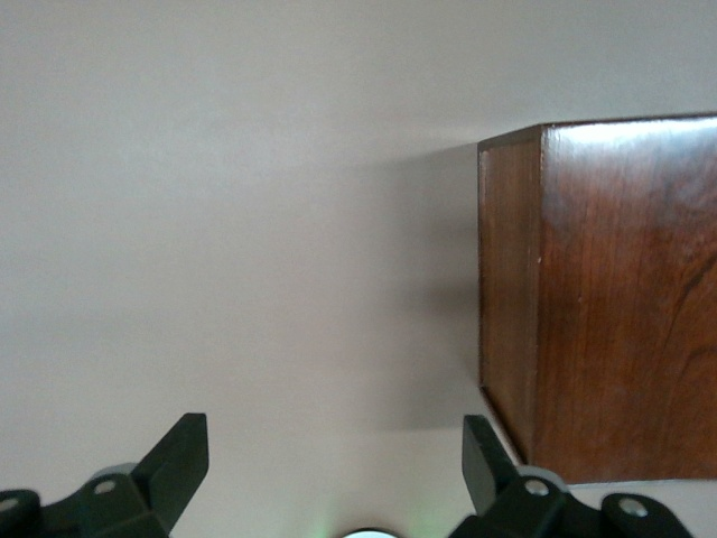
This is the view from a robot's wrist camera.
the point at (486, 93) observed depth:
21.5 inches.
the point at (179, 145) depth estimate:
22.2 inches.
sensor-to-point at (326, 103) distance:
21.7 inches.
